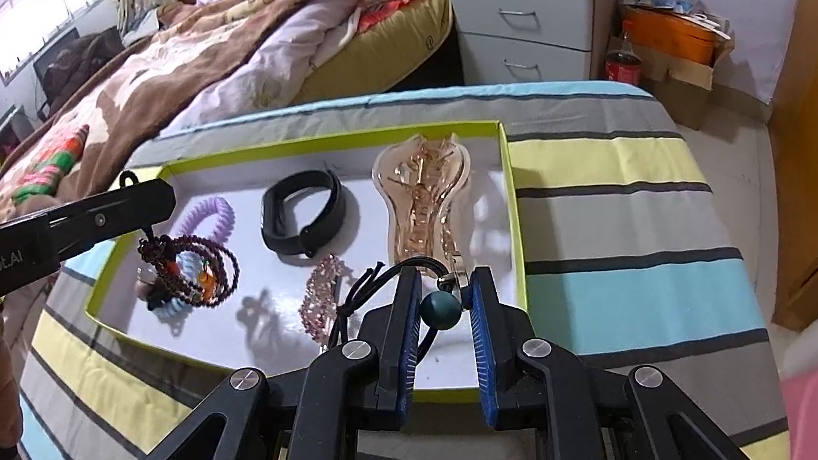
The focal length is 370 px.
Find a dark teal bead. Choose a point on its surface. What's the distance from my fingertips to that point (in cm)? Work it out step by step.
Where the fingertips would meet: pixel (444, 288), depth ≈ 12.9 cm
Dark teal bead: pixel (442, 310), depth ≈ 10.9 cm
Ahead = object depth - fingertip depth = 10.9 - 12.9 = -2.0 cm
Right of the fingertips ≈ -0.1 cm
Down from the fingertips ≈ 0.2 cm
Straight-line distance = √(ahead² + right² + down²) = √((-2.0)² + (-0.1)² + 0.2²) = 2.0 cm
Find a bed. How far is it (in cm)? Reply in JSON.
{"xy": [237, 50], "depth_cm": 70.5}
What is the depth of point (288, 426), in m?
0.061
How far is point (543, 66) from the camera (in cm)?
89.4
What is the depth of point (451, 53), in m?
1.061
